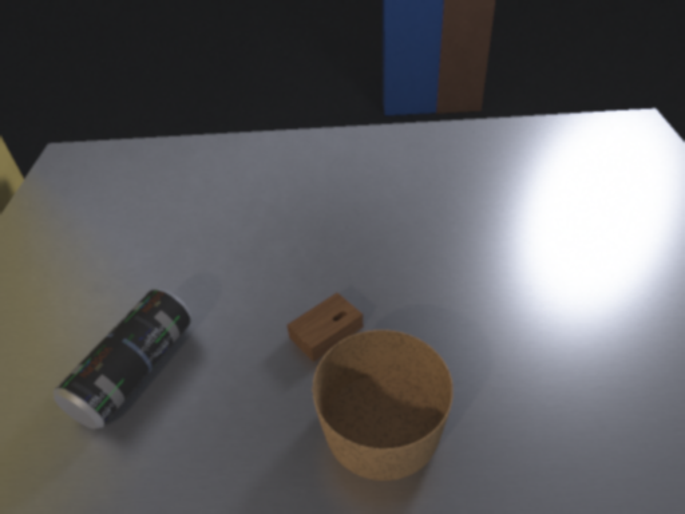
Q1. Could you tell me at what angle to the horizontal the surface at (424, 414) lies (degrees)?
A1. 0

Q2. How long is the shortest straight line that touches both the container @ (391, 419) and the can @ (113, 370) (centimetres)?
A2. 16

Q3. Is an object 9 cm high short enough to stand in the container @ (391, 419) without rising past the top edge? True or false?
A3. false

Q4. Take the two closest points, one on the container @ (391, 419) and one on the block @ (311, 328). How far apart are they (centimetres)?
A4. 4

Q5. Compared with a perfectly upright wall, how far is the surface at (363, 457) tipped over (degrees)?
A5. 5

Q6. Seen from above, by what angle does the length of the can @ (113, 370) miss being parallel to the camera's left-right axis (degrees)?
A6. 64

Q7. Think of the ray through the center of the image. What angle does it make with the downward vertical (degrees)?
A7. 47

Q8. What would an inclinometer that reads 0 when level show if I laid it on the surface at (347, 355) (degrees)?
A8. 85

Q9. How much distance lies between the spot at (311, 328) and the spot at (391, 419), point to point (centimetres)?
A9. 12

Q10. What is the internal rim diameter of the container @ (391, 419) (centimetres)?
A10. 11

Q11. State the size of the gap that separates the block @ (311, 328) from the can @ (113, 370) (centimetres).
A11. 10

